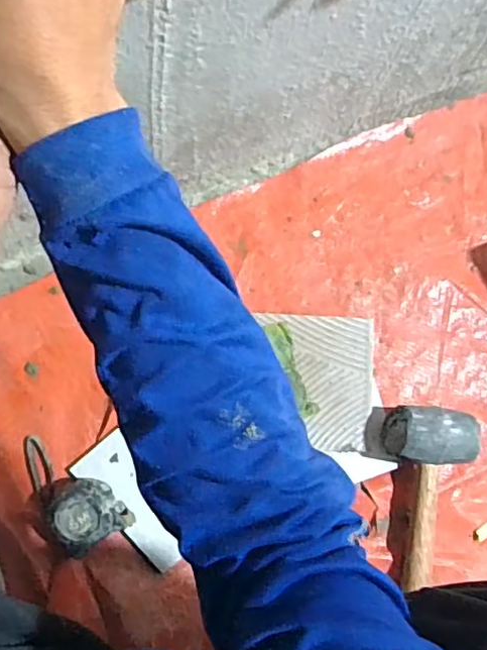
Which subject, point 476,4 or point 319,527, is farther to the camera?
point 476,4

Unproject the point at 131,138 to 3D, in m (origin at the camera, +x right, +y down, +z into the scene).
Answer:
(-0.045, -0.073, 0.266)

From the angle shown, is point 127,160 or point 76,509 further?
point 76,509

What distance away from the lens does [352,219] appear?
2.395ft

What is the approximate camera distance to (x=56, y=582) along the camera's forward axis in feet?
2.07

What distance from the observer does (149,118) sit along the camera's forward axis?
55.1cm

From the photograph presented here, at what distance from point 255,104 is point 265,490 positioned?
41.7 cm

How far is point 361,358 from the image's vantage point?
0.68 metres

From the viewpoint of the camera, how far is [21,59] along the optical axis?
0.757 ft

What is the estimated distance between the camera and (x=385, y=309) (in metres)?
0.71

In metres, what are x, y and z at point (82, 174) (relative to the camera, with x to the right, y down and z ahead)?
(-0.060, -0.055, 0.247)

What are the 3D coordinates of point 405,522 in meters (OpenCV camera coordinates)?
(0.180, 0.218, 0.648)

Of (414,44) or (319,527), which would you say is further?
(414,44)

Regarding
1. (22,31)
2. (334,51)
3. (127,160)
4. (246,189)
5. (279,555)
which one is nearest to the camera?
(22,31)

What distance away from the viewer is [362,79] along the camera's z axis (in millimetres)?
640

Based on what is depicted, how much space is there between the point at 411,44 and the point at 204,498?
1.639 feet

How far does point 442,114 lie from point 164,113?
14.52 inches

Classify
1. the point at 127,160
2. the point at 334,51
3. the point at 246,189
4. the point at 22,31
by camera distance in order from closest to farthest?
the point at 22,31 → the point at 127,160 → the point at 334,51 → the point at 246,189

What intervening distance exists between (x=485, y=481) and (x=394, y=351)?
0.19 meters

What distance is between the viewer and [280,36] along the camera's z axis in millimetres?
520

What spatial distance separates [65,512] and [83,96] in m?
0.46

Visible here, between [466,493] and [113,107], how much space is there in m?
0.59

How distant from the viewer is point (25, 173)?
9.89 inches
